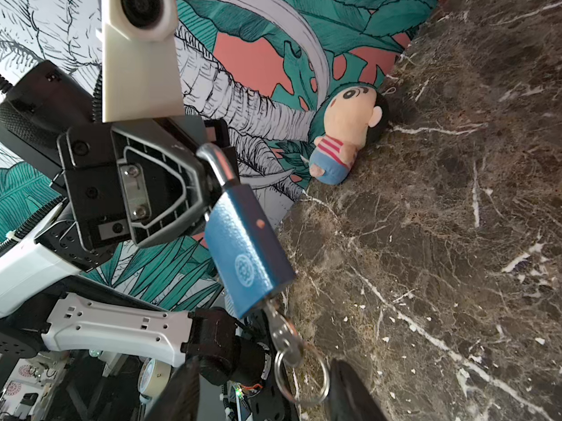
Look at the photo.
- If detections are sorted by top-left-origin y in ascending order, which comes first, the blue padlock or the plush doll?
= the plush doll
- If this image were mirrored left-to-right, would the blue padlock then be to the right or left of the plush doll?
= right
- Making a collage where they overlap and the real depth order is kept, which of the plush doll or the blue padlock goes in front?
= the blue padlock
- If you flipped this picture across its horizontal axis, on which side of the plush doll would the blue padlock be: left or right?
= left
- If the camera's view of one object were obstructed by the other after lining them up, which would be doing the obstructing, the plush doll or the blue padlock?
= the blue padlock
